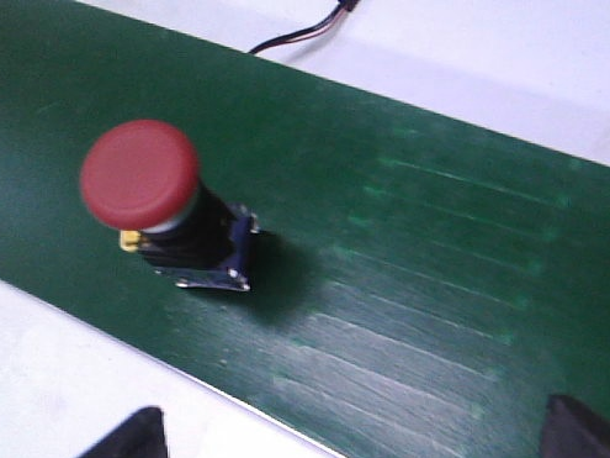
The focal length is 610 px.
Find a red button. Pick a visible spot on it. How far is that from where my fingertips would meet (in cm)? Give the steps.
Where the fingertips would meet: at (366, 448), depth ≈ 11.7 cm
Red button: at (139, 169), depth ≈ 18.5 cm
Ahead = object depth − fingertip depth = 18.5 − 11.7 = 6.8 cm
Right of the fingertips ≈ -6.7 cm
Down from the fingertips ≈ -6.6 cm
Distance = √(ahead² + right² + down²) = √(6.8² + (-6.7)² + (-6.6)²) = 11.6 cm
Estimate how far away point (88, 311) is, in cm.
26.4
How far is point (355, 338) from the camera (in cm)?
23.8
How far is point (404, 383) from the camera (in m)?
0.229
